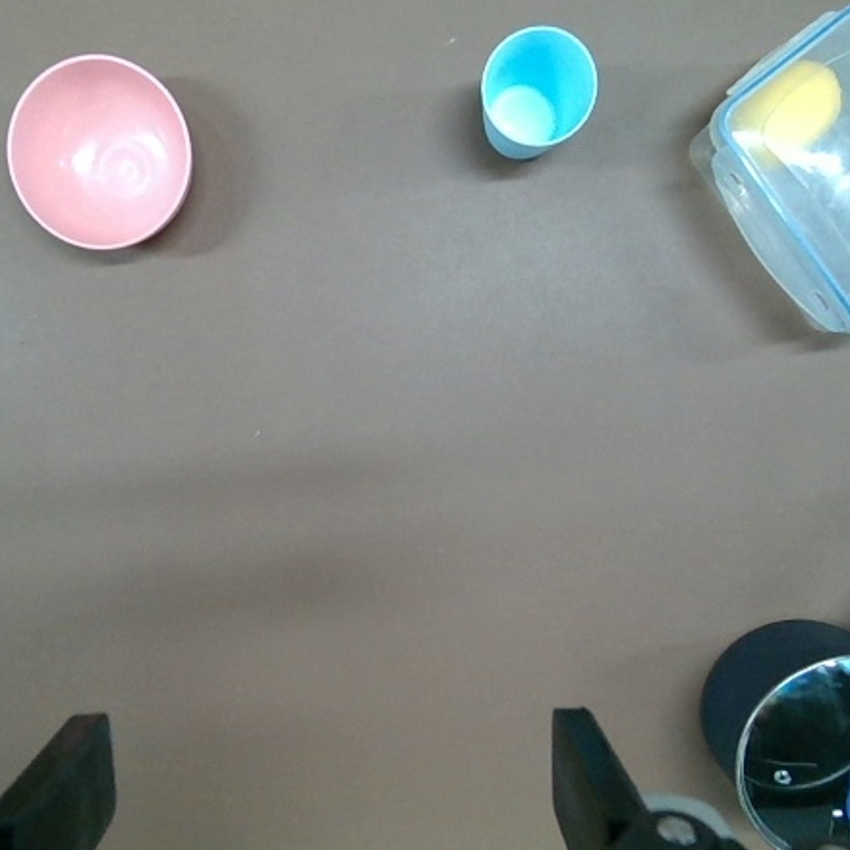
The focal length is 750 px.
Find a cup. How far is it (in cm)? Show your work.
Location: (541, 82)
Opposite edges: (481, 93), (595, 93)
Apparent size = 595 - 481 = 114 px
Real size ~ 8.0 cm
Depth = focal length * real size / apparent size = 750 * 8.0 / 114 = 52.6 cm
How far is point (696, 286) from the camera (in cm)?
58.1
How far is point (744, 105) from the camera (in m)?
0.51
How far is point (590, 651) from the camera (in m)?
0.63
